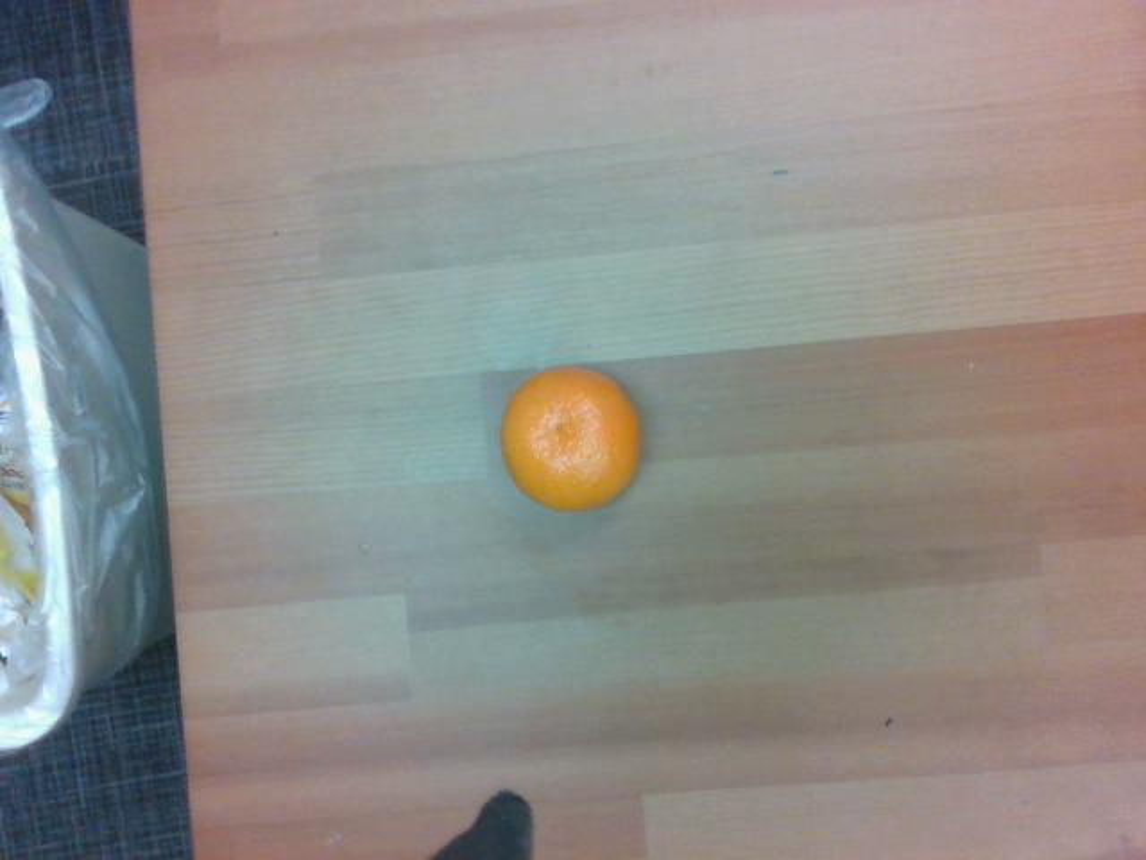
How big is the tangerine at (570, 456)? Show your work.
True size ≈ 5.1 cm
Edges: (570, 368), (570, 511)
Size in pixels = 511 − 368 = 143 px
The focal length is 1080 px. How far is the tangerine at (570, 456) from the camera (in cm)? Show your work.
Distance = focal length × true size / size in pixels = 1080 × 5.1 / 143 = 38.5 cm
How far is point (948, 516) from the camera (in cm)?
40.3
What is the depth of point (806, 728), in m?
0.403
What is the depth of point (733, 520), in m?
0.406
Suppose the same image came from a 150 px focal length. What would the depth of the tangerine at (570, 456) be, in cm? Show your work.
Distance = focal length × true size / size in pixels = 150 × 5.1 / 143 = 5.3 cm
